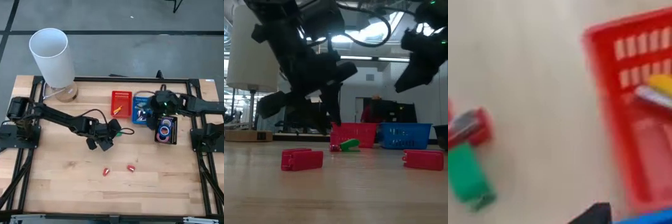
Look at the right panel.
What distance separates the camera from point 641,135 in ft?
0.897

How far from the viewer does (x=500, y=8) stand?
1.157 ft

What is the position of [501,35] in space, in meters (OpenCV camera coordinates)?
(-0.040, -0.054, 0.338)

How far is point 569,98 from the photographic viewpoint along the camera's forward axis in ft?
0.980

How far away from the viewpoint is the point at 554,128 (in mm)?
289

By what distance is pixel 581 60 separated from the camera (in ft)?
1.030

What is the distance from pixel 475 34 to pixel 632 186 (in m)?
0.188

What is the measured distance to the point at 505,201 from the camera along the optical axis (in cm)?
26.8

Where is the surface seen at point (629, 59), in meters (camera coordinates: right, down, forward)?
(0.043, -0.033, 0.271)

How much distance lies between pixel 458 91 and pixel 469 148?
0.192 feet

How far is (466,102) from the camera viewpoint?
12.30 inches

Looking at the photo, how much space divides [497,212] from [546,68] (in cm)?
10.5

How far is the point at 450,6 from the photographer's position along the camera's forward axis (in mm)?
363

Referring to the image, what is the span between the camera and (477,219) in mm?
266

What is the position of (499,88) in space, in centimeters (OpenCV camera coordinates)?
(-3.9, -1.5, 31.3)
